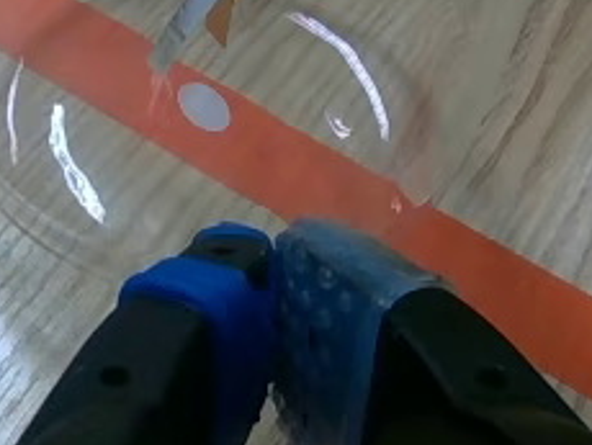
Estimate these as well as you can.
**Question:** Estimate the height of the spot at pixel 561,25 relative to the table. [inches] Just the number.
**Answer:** 0.0

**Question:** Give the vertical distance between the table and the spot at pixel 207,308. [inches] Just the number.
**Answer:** 2.5

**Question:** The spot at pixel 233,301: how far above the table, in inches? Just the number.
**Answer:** 2.4

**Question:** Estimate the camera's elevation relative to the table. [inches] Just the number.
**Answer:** 6.1

